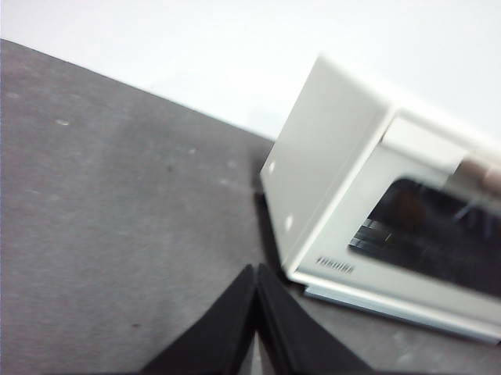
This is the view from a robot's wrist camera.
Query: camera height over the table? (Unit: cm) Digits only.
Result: 22.4
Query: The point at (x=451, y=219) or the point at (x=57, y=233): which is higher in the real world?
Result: point at (x=451, y=219)
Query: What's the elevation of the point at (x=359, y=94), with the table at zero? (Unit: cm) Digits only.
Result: 19.7
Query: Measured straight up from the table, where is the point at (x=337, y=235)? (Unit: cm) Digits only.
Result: 8.4
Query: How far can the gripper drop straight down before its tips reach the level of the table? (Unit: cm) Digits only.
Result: 14.9
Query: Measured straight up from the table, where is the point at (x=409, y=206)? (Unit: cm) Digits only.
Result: 13.4
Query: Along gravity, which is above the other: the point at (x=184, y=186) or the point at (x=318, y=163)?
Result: point at (x=318, y=163)
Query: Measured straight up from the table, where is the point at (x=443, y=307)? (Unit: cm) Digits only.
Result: 3.6
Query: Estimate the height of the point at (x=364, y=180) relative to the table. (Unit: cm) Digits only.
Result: 14.2
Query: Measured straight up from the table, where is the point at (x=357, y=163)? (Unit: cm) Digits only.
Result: 15.3
